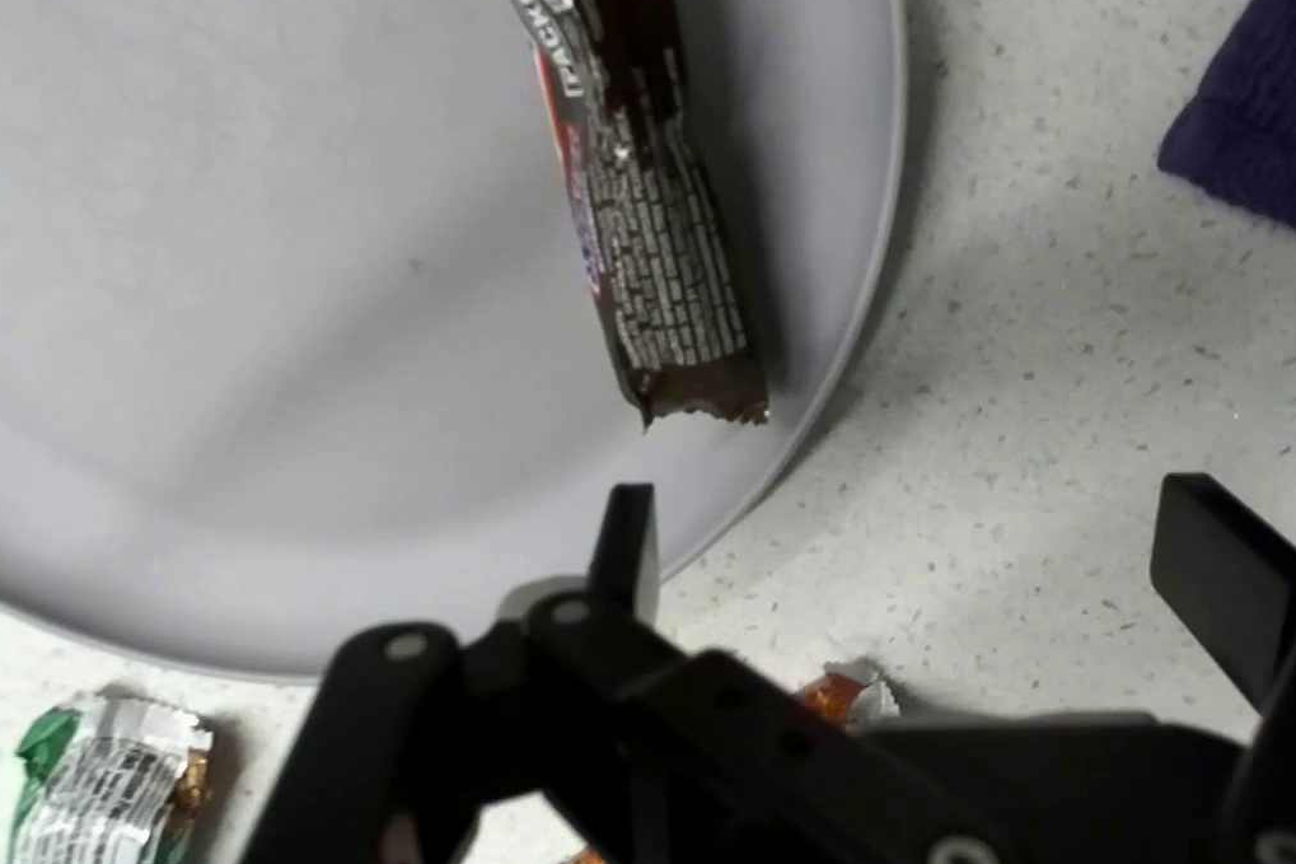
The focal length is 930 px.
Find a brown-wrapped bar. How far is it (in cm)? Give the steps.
Location: (660, 242)
Endpoints: (573, 210), (705, 171)
Apparent size = √((705 - 573)² + (210 - 171)²) = 138 px
Real size ≈ 2.7 cm
Distance = focal length × real size / apparent size = 930 × 2.7 / 138 = 18.2 cm
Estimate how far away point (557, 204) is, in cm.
19.8
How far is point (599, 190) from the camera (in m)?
0.169
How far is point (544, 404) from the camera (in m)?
0.215
